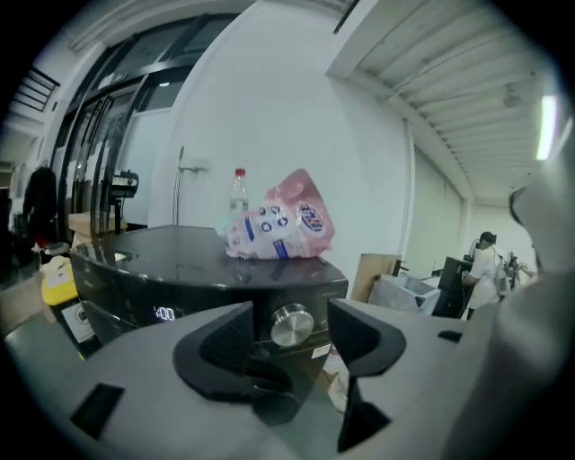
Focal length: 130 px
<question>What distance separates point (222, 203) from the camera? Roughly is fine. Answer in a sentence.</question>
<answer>Seen from the camera, point (222, 203) lies at a depth of 32in.</answer>
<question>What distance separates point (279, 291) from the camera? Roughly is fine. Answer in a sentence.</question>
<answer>Seen from the camera, point (279, 291) lies at a depth of 7in.</answer>
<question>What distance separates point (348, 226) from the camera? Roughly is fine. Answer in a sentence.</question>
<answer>Seen from the camera, point (348, 226) lies at a depth of 42in.</answer>
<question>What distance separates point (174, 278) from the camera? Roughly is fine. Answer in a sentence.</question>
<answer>Seen from the camera, point (174, 278) lies at a depth of 5in.</answer>
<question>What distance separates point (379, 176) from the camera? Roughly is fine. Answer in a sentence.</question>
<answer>Seen from the camera, point (379, 176) lies at a depth of 42in.</answer>
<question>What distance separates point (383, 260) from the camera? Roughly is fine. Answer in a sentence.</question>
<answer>Seen from the camera, point (383, 260) lies at a depth of 47in.</answer>
